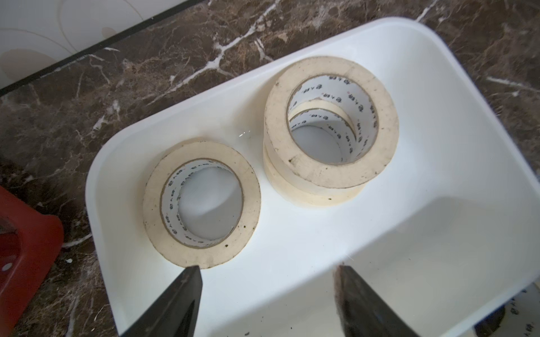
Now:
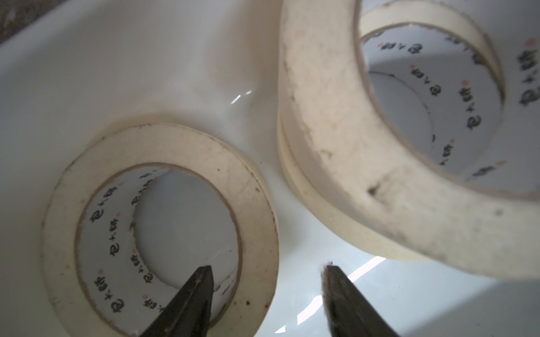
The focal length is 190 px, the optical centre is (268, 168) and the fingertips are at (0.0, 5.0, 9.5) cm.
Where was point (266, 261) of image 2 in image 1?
[254, 206]
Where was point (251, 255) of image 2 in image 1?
[248, 203]
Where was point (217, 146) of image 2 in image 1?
[235, 152]
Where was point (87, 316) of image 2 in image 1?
[162, 231]
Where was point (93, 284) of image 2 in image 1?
[165, 217]
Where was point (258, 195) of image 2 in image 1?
[252, 175]
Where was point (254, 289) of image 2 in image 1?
[248, 219]
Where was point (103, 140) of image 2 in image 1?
[182, 146]
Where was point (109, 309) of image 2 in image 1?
[171, 231]
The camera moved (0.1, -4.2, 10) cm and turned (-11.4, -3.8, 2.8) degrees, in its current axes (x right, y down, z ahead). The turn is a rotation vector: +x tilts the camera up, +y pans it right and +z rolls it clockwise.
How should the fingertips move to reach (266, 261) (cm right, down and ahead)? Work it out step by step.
In image 1: (254, 206)
Lens distortion: small
Without the rotation = (254, 206) rotated by (11.4, 3.8, -2.8) degrees = (268, 168)
Shift in y = 168 − 261 = -93 px
Pixels from centre = 168 − 168 = 0 px
Depth = (focal length × move down − pixels from centre × move ahead) ÷ shift = (190 × (-4.2) − 0 × 10) ÷ (-93) = (-798 − 0) ÷ (-93) = -798 ÷ (-93) = 8.6 cm
Right of the camera ≈ -0.1 cm
Down from the camera ≈ 4.0 cm
Offset = (right, down, depth) − fingertips = (-0.1, 4.0, 8.6) − (0.0, 5.0, 9.5) = (-0.1, -1.0, -0.9) cm
Between the fingers? maybe
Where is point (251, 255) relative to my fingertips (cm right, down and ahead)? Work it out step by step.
In image 1: (248, 203)
Lens distortion: small
Without the rotation = (248, 203) rotated by (11.4, 3.8, -2.8) degrees = (262, 165)
Shift in y = 165 − 255 = -90 px
Pixels from centre = 165 − 168 = -3 px
Depth = (focal length × move down − pixels from centre × move ahead) ÷ shift = (190 × (-4.2) − (-3) × 10) ÷ (-90) = (-798 − (-30)) ÷ (-90) = -768 ÷ (-90) = 8.5 cm
Right of the camera ≈ -0.7 cm
Down from the camera ≈ 3.7 cm
Offset = (right, down, depth) − fingertips = (-0.7, 3.7, 8.5) − (0.0, 5.0, 9.5) = (-0.7, -1.3, -1.0) cm
Between the fingers? maybe
